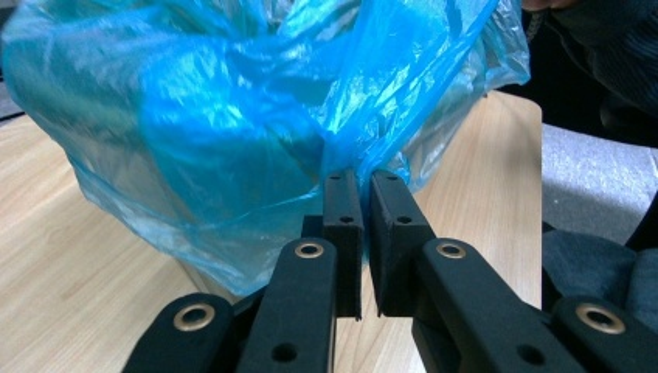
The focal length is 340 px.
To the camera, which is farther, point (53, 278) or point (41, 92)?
point (53, 278)

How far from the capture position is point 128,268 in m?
0.28

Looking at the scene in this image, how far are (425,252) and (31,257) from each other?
1.131 ft

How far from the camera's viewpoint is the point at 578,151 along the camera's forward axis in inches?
56.66

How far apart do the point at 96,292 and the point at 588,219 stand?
1.43 m

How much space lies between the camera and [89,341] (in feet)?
0.78

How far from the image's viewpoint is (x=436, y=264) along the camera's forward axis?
6.7cm

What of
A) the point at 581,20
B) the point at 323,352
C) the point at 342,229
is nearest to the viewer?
the point at 323,352

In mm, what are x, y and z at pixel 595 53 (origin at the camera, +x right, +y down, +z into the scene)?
(256, -126, 318)

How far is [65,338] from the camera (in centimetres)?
23.9

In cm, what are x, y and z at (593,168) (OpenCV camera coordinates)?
(109.0, -7.1, 136.5)

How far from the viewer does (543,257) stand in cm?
33.8

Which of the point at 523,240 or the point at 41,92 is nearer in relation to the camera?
the point at 41,92

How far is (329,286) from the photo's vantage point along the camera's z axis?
61 millimetres

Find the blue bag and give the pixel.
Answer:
[233, 132]

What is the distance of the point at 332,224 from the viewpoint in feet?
0.26

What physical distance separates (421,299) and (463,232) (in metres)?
0.28

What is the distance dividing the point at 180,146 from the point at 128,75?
3.1cm
